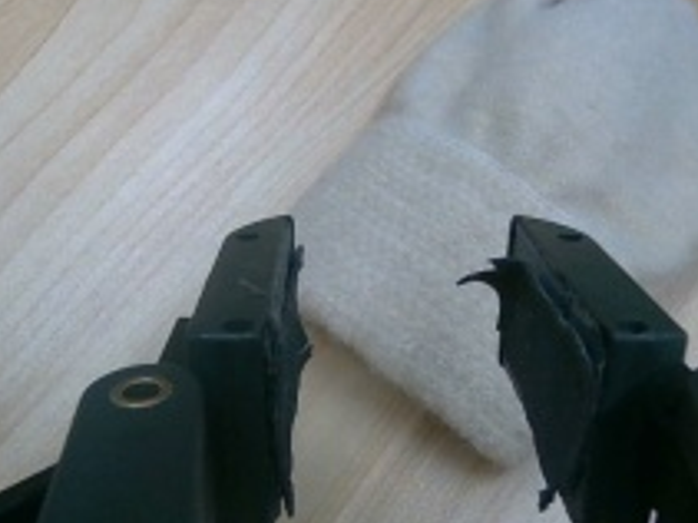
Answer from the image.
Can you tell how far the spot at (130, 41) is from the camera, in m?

0.196 meters

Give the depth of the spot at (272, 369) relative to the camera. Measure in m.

0.082 meters

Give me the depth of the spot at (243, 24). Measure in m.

0.202 meters

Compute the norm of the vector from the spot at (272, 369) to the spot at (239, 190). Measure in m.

0.102 meters

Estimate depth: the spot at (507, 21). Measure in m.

0.199 meters

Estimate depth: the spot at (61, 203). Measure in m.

0.171 meters

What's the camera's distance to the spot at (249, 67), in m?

0.196 meters

